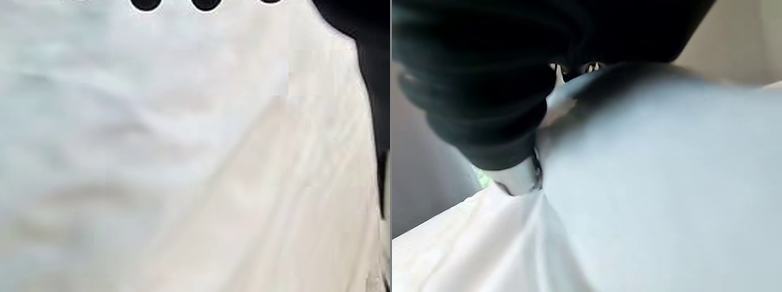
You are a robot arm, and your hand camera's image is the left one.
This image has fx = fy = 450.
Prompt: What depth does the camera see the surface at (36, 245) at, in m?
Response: 0.232 meters from the camera.

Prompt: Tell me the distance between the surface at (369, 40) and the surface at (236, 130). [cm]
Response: 21.1 centimeters

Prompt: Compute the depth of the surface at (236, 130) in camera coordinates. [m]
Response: Depth: 0.270 meters.

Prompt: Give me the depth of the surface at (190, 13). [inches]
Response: It's 9.8 inches away.

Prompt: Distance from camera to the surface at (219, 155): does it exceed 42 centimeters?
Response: no

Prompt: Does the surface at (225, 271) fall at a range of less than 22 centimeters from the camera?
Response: no

